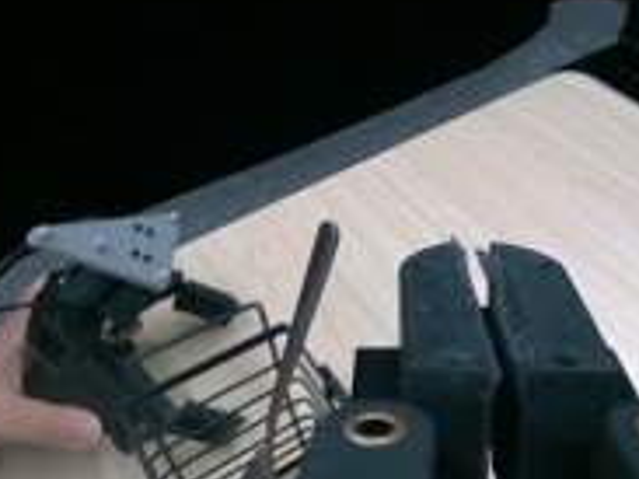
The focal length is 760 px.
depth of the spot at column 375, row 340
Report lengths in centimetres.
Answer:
Around 49.9 cm.
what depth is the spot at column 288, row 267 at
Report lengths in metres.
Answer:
0.567 m or so.
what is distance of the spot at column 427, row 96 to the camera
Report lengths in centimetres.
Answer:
It's about 168.9 cm away.
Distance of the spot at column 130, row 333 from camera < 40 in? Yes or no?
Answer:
Yes.
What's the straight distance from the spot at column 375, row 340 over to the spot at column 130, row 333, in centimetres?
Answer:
roughly 16.2 cm
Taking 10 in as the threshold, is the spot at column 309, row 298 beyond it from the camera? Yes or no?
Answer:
Yes.
